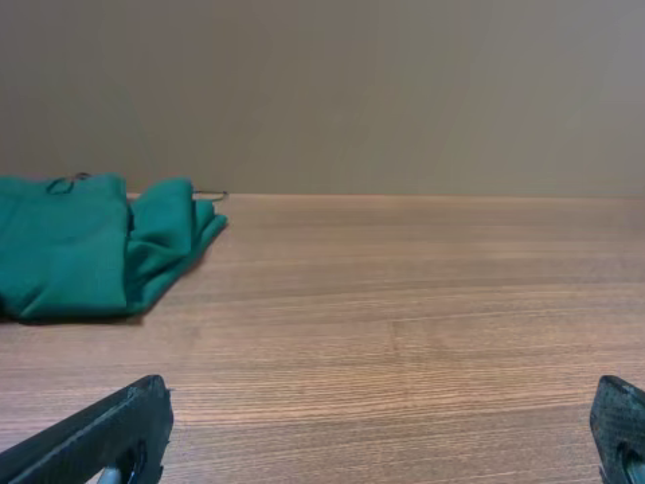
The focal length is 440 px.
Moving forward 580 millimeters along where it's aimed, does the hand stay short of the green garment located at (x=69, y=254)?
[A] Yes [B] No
[B]
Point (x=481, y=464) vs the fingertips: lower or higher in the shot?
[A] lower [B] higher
[A]
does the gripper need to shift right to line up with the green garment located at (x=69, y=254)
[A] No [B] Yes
[A]
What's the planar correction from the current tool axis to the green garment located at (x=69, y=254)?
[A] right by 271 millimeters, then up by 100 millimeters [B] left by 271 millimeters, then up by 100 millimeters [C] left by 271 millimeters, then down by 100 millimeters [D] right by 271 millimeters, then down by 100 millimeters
[C]
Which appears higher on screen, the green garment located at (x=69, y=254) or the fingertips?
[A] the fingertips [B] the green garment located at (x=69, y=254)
[B]
